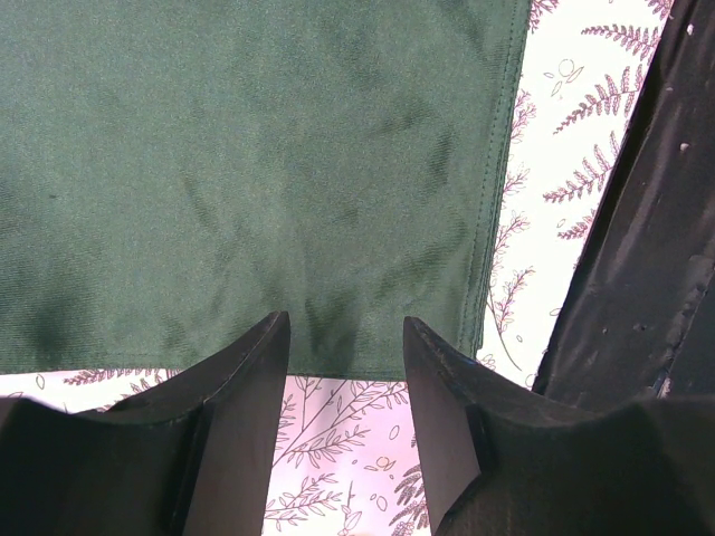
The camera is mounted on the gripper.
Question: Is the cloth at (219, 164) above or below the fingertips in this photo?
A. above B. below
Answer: A. above

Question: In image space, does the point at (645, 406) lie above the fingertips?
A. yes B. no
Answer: B. no

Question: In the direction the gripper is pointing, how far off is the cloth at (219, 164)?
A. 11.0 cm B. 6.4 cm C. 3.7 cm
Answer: B. 6.4 cm

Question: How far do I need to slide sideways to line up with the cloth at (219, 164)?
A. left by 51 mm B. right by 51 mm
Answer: A. left by 51 mm

